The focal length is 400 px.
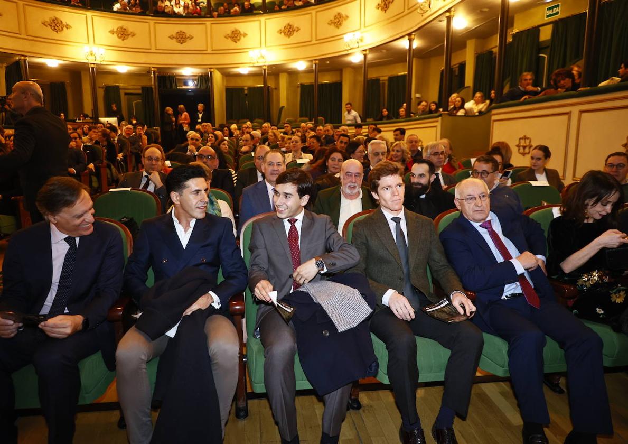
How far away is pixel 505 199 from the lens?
2.70 metres

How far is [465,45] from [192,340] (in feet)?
39.2

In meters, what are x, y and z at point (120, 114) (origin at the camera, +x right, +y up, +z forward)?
(-6.71, 3.70, 13.84)

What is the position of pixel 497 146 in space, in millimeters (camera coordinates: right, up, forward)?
(1852, 766, 4043)

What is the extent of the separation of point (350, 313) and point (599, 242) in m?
1.25

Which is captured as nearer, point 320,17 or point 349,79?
point 320,17

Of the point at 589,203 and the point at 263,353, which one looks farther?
the point at 589,203

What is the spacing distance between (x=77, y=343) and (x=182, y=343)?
41 cm

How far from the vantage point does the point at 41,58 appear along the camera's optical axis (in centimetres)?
1155

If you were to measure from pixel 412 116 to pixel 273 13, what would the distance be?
6.53m

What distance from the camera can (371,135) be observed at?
7.43m

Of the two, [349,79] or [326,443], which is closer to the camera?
[326,443]

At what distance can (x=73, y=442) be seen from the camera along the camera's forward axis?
1.79 meters

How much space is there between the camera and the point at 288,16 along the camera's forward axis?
1288 cm

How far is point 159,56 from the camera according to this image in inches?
524

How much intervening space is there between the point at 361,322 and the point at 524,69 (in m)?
9.83

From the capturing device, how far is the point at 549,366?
1772 millimetres

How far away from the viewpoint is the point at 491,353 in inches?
69.9

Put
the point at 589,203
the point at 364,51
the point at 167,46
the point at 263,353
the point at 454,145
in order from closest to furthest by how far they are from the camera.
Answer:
1. the point at 263,353
2. the point at 589,203
3. the point at 454,145
4. the point at 364,51
5. the point at 167,46

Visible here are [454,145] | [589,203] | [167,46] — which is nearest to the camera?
[589,203]

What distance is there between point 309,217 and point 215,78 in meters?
13.7

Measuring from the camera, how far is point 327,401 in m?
1.69

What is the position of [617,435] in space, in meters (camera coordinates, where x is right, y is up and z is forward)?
(1.37, -0.96, 1.80)
